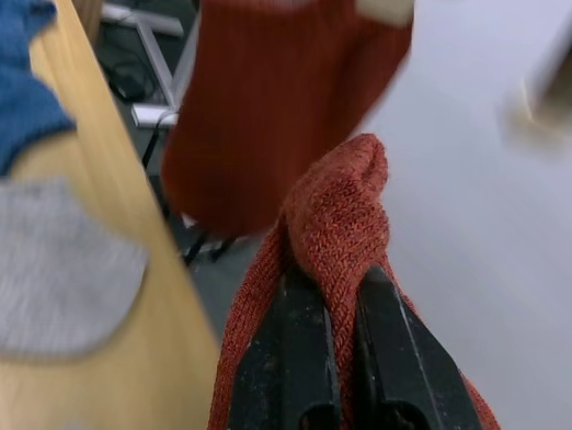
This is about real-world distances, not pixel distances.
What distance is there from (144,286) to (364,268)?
19.1 cm

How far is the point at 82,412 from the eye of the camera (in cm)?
19.0

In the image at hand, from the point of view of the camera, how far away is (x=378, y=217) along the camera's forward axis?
0.08 metres

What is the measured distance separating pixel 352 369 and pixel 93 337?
17.9 centimetres

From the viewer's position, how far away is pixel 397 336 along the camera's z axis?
0.07 metres

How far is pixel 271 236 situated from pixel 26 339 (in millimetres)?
162

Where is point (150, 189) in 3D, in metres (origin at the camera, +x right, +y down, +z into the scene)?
(-0.089, -0.017, 0.282)

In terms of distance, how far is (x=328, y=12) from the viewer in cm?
15.8

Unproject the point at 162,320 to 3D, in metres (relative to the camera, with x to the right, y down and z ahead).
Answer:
(-0.067, 0.058, 0.233)

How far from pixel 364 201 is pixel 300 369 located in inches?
1.33

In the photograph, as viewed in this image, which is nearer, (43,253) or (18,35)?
(43,253)

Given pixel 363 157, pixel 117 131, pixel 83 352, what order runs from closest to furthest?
pixel 363 157, pixel 83 352, pixel 117 131

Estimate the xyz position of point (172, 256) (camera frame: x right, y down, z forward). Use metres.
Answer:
(-0.069, 0.025, 0.260)

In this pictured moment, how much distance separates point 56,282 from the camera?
0.695 feet

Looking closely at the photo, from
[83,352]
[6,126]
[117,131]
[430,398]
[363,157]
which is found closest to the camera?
[430,398]

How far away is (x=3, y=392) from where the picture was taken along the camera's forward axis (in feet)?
0.59

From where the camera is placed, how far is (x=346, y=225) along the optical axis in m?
0.08

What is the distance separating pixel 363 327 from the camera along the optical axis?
0.218 feet

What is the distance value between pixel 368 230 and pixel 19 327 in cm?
18.6

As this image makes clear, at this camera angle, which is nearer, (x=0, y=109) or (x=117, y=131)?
(x=0, y=109)

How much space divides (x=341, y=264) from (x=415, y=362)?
20mm

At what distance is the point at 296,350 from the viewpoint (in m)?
0.06
